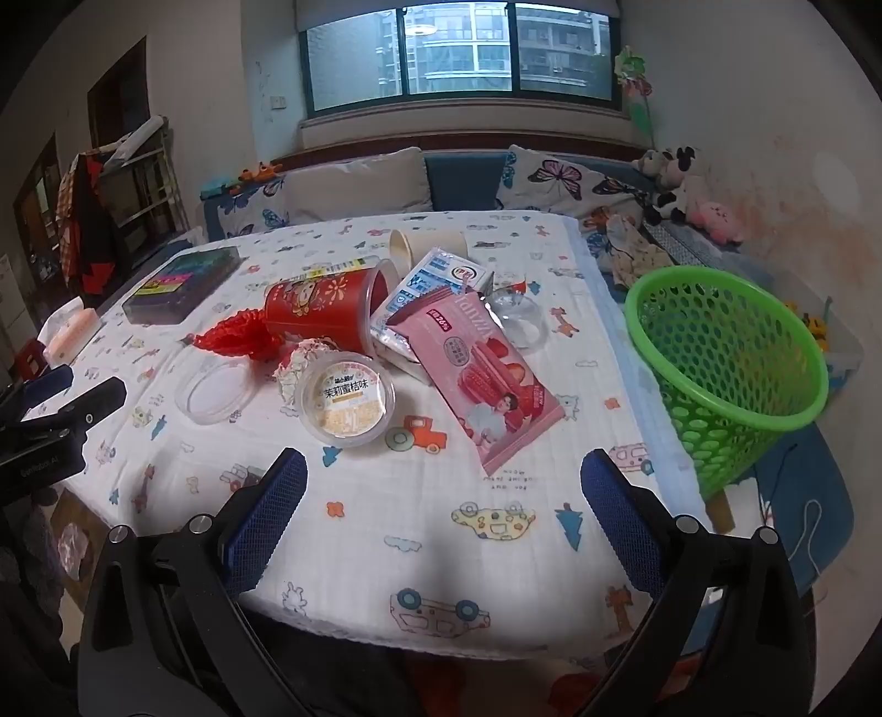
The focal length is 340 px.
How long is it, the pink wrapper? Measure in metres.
Somewhere around 0.127 m.
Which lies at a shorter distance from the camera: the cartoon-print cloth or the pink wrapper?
The cartoon-print cloth is the nearer one.
